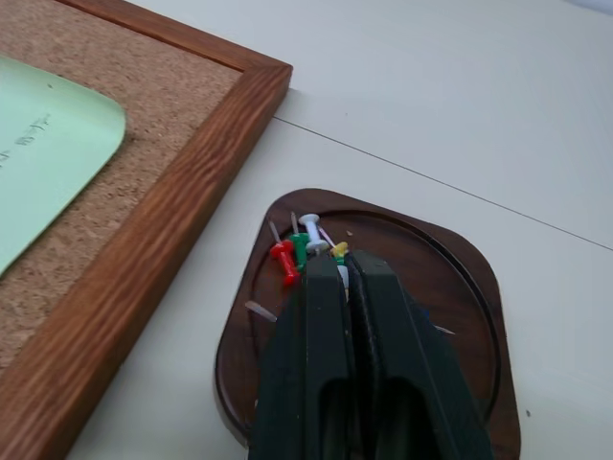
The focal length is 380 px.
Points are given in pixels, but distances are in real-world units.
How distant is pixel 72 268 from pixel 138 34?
0.127 m

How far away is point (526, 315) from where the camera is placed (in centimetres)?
15.1

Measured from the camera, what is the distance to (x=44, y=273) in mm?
101

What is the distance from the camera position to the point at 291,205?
135mm

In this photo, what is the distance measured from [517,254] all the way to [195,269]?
14.1 cm

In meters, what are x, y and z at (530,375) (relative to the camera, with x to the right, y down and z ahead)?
(0.083, 0.052, 0.135)

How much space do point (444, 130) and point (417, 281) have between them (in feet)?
0.382

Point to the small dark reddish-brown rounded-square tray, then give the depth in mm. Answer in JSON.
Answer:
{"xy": [460, 288], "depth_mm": 135}

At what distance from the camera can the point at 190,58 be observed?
174 millimetres

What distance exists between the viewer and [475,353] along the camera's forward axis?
121mm

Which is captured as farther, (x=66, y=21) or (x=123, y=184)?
(x=66, y=21)

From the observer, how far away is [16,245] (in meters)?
0.104

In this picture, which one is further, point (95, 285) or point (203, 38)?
point (203, 38)

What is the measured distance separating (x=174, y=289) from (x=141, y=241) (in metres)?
0.019

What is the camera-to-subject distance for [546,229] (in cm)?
18.5

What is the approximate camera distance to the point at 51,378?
8.7cm

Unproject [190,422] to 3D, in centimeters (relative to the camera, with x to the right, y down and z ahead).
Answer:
(-3.0, 5.1, 9.8)

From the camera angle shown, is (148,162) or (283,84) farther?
(283,84)
